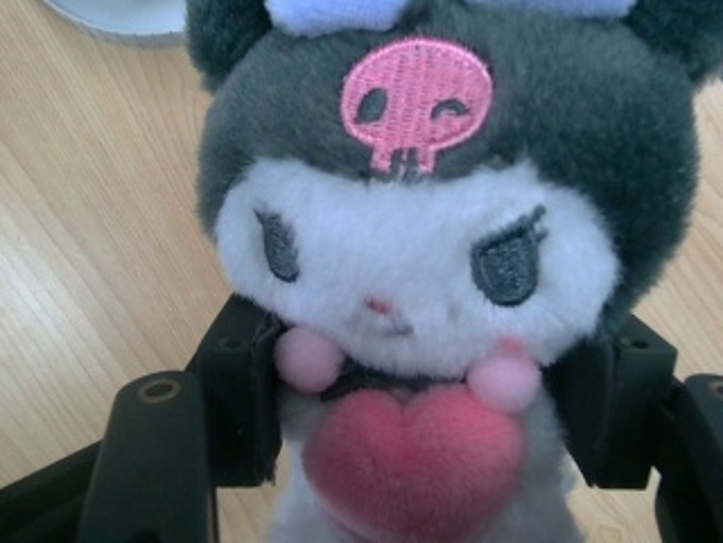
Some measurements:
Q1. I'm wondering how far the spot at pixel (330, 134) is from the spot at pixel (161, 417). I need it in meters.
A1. Roughly 0.043m

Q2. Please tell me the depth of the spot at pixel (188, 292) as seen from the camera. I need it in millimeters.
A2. Roughly 286mm

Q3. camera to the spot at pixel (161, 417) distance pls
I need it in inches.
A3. Roughly 2.5in

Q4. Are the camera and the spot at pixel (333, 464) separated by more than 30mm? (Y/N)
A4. Y

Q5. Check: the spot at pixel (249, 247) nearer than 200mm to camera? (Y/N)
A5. Y

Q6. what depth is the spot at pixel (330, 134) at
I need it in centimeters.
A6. Roughly 6.5cm

